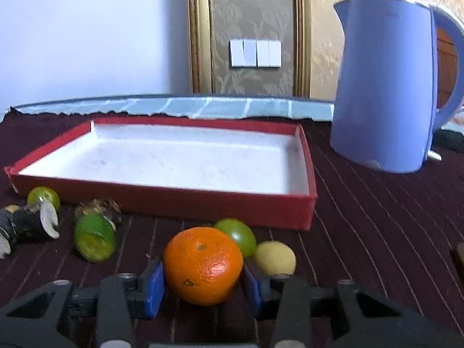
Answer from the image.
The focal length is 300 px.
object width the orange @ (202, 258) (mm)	35
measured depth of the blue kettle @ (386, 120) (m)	0.311
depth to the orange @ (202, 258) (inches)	5.0
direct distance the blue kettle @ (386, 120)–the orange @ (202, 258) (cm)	31.5
